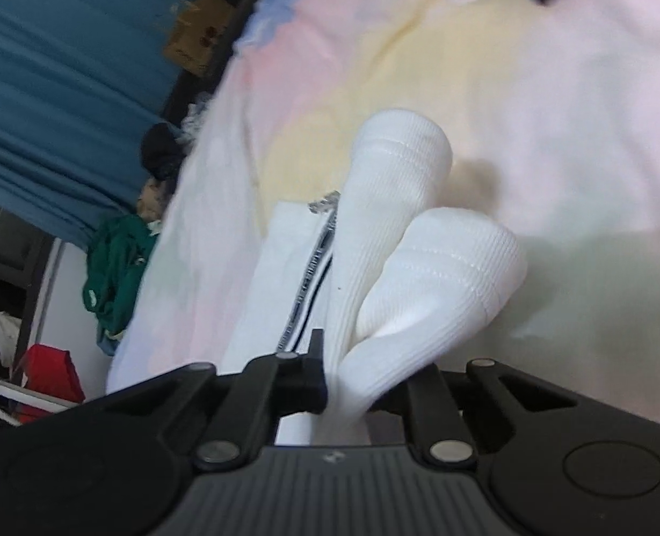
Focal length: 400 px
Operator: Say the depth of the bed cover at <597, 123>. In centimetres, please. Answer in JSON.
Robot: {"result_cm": 16.9}
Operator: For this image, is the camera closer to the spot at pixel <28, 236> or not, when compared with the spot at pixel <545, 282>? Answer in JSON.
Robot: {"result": false}
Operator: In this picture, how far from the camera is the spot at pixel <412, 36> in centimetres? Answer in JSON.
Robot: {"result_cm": 31.2}
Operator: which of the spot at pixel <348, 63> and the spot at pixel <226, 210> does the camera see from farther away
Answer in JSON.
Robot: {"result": "spot at pixel <226, 210>"}
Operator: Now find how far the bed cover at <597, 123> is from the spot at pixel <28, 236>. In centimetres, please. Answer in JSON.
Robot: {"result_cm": 204.4}
